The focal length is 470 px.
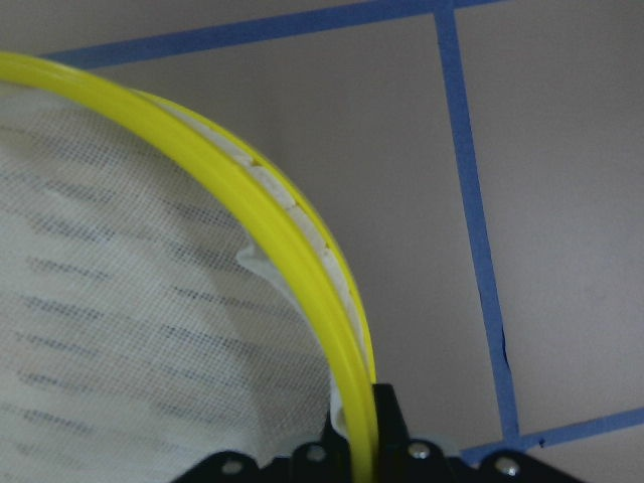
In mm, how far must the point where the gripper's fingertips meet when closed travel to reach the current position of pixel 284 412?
26

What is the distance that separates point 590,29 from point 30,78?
246 mm

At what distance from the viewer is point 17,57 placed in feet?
0.399

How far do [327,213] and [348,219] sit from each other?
0.011 meters

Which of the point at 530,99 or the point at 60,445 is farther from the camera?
the point at 530,99

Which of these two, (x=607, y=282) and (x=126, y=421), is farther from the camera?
(x=607, y=282)

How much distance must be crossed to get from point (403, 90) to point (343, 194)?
5.9cm

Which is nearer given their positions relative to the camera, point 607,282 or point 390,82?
point 390,82

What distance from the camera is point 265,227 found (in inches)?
4.62

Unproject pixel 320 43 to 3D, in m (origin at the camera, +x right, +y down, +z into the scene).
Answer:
(-0.004, -0.093, 0.223)

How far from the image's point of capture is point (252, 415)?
165 mm

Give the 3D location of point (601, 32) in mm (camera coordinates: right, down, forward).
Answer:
(138, -104, 233)

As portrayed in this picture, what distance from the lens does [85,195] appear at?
15.5cm

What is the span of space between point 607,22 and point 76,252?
0.867 feet

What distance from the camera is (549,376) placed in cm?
25.3

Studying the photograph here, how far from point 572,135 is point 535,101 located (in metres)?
0.026

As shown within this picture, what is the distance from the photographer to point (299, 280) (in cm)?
11.9

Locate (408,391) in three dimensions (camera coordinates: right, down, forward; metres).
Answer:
(0.042, 0.082, 0.247)

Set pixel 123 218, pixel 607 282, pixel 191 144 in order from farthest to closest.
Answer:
pixel 607 282
pixel 123 218
pixel 191 144

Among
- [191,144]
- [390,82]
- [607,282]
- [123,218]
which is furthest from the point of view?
[607,282]

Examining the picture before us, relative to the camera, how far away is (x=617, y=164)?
0.794ft

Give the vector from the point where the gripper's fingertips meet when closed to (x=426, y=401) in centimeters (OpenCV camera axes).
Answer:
(4.2, 2.7, 8.9)

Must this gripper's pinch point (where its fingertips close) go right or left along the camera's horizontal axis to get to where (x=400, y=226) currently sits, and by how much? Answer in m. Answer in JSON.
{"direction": "right", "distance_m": 0.026}

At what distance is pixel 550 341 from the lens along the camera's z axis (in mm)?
251

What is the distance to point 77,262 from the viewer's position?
0.161 metres

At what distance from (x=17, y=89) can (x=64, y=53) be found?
0.290 ft

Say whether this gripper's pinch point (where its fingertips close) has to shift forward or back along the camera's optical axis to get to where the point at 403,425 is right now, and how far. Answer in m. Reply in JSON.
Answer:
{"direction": "back", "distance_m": 0.031}
